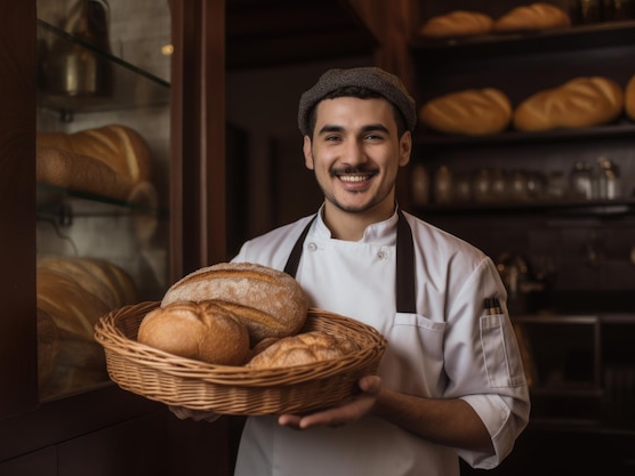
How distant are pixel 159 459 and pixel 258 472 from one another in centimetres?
25

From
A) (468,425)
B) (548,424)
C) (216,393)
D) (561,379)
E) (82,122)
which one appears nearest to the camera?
(216,393)

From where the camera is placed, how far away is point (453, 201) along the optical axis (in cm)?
309

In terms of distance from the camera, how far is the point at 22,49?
1.08 m

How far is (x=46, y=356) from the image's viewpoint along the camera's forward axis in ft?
3.81

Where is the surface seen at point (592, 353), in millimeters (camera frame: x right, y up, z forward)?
(1226, -515, 3044)

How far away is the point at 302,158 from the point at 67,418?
268 centimetres

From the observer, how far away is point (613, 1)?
117 inches

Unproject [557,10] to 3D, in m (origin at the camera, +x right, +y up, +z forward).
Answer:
(1.07, 1.01, 3.04)

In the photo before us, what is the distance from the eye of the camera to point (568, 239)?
322cm

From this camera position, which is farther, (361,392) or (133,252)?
(133,252)

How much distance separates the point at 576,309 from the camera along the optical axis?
10.0 feet

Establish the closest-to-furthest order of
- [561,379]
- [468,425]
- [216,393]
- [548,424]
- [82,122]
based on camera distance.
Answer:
[216,393] < [468,425] < [82,122] < [548,424] < [561,379]

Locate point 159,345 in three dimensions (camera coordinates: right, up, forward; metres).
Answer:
(-0.22, -0.15, 0.98)

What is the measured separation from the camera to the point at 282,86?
12.2 ft

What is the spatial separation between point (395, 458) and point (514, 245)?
2.22 meters

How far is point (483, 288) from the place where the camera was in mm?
1288

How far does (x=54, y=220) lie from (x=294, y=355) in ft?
1.97

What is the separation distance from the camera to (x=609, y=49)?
10.5 ft

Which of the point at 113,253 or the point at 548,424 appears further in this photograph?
the point at 548,424

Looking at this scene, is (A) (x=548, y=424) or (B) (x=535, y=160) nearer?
(A) (x=548, y=424)

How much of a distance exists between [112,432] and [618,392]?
2238 millimetres

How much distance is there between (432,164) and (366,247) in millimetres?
2170
